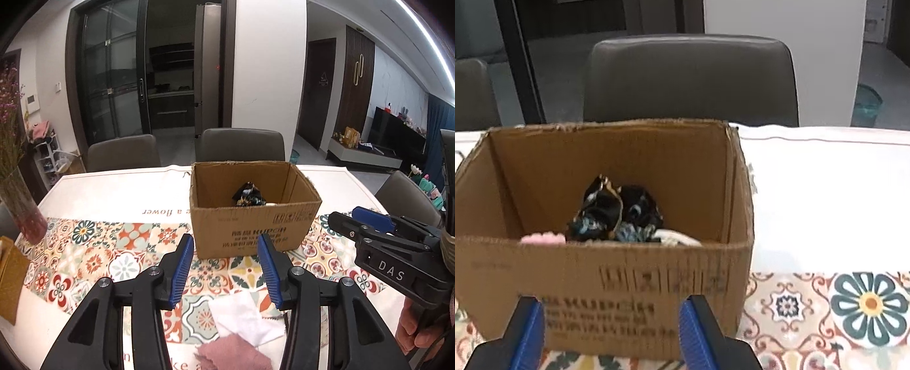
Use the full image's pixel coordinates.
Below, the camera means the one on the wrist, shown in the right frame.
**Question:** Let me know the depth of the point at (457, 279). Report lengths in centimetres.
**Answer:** Approx. 26.5 cm.

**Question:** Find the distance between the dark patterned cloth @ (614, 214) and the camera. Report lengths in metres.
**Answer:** Approx. 0.330 m.

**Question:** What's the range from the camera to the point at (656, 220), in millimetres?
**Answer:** Approx. 379 mm.

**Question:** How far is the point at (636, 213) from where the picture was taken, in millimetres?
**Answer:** Approx. 367 mm.

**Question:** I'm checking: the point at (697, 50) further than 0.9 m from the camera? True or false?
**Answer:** False.

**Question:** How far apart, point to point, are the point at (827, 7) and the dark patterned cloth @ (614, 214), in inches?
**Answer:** Approx. 49.8 in.

